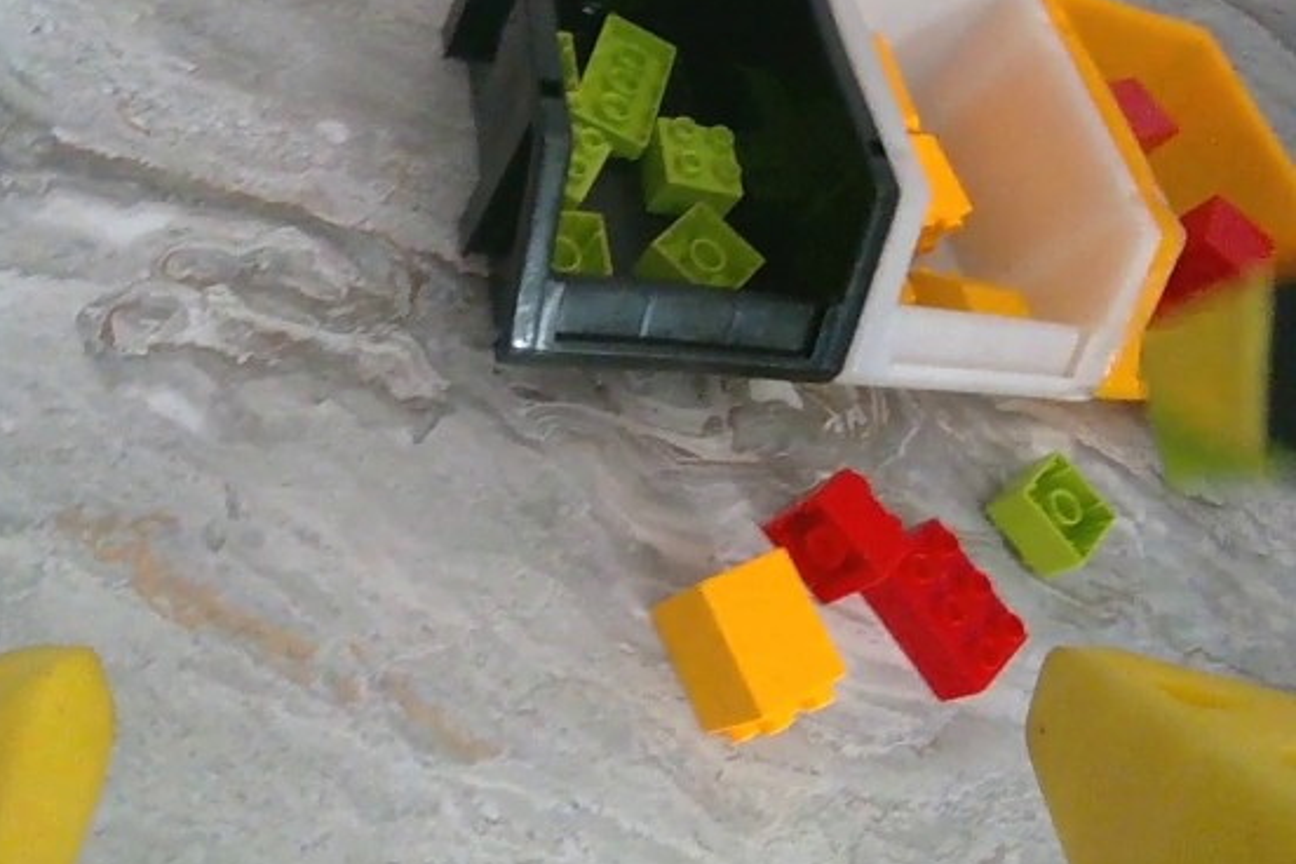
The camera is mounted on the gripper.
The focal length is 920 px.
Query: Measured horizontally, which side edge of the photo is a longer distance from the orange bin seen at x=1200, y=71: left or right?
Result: left
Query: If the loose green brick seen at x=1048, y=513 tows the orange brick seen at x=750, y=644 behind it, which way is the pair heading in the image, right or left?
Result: right
